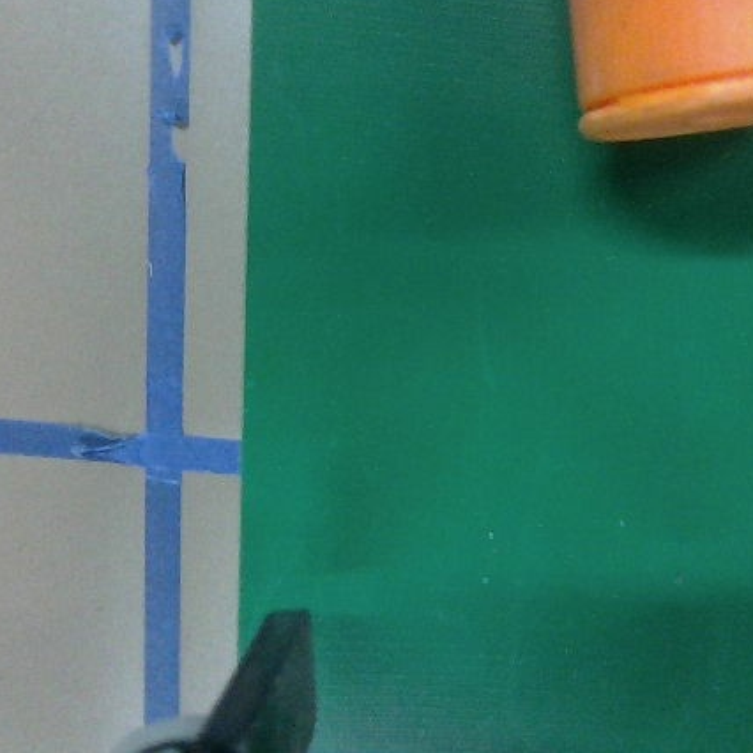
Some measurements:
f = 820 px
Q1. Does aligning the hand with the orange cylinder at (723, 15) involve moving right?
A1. yes

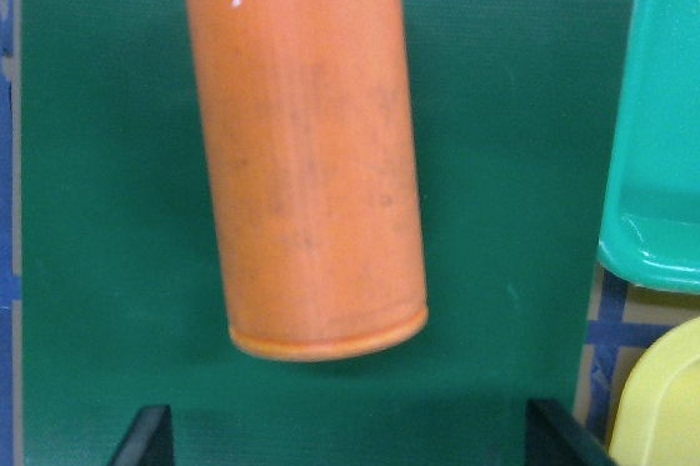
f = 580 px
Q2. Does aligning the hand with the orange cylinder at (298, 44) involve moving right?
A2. no

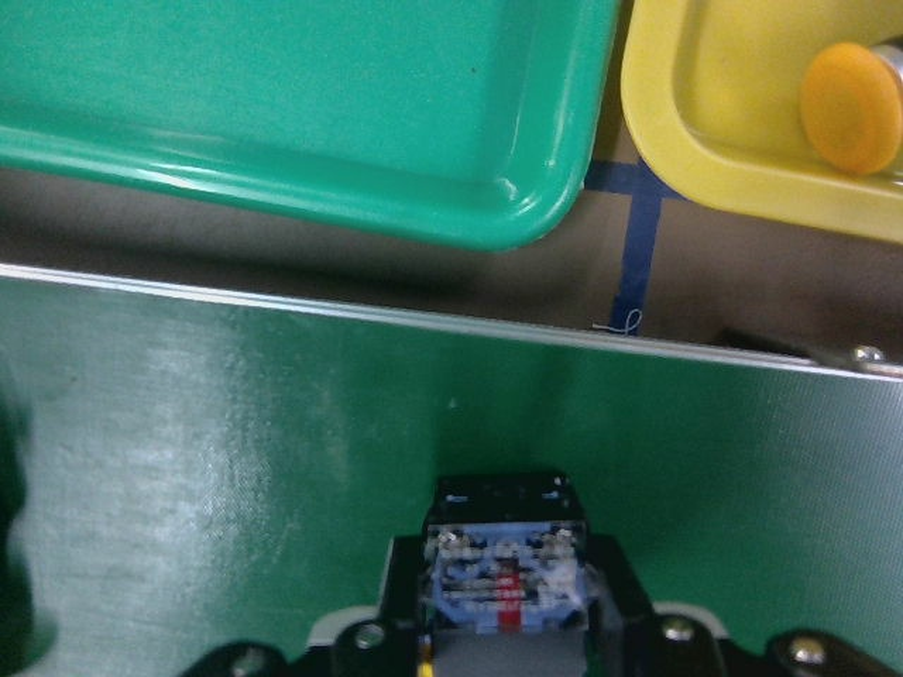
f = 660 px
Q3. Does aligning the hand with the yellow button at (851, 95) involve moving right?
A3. yes

